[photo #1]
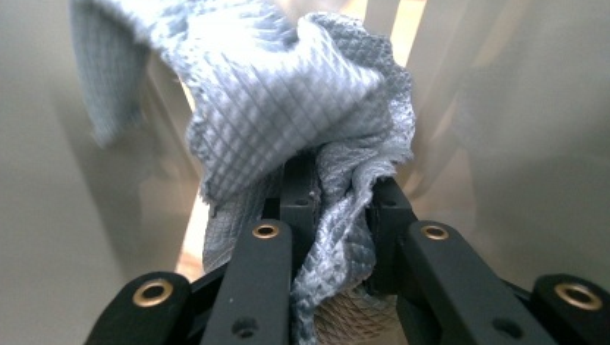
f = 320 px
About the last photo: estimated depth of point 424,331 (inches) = 2.6
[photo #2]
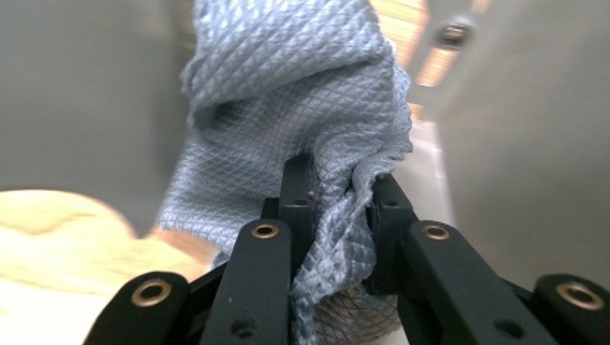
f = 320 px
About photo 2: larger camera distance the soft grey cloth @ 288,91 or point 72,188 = point 72,188
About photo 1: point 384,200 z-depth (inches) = 3.3
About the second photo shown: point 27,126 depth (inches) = 4.9
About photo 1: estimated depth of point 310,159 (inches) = 4.0
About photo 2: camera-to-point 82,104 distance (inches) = 5.2
